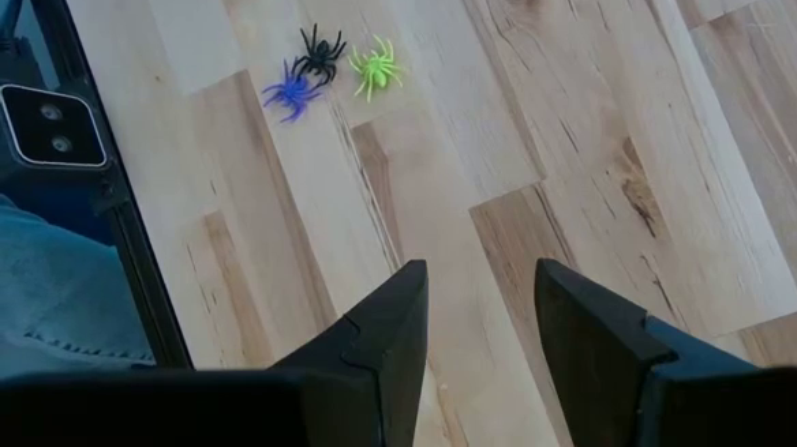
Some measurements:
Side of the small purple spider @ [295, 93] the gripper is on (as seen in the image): right
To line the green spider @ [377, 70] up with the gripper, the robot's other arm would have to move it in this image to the right.
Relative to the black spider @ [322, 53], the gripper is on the right.
